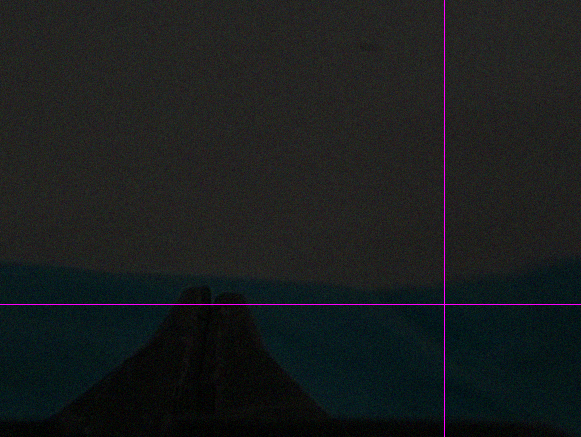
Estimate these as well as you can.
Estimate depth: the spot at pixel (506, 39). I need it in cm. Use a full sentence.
The spot at pixel (506, 39) sits 40.5 centimeters from the camera.
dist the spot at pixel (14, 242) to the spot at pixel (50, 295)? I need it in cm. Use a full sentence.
The vector from the spot at pixel (14, 242) to the spot at pixel (50, 295) has a length of 3.1 centimeters.
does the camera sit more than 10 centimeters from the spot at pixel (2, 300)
yes
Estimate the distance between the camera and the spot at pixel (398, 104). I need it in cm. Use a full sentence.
Along the camera's viewing axis, the spot at pixel (398, 104) is 36.9 centimeters out.
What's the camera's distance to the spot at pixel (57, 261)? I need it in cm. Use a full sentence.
In this image, the depth of the spot at pixel (57, 261) is roughly 29.2 centimeters.
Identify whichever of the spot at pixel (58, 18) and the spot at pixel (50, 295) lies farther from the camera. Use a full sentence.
Checking the spot at pixel (58, 18) against the spot at pixel (50, 295), the farther from the camera turns out to be the spot at pixel (58, 18).
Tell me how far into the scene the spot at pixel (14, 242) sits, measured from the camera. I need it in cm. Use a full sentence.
The estimated depth of the spot at pixel (14, 242) from the camera is 29.3 centimeters.
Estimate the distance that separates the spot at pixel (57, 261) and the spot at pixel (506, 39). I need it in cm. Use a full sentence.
As the crow flies, the spot at pixel (57, 261) to the spot at pixel (506, 39) is 27.8 centimeters.
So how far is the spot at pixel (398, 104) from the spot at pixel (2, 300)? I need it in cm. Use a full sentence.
A string stretched from the spot at pixel (398, 104) to the spot at pixel (2, 300) would measure 21.9 centimeters.
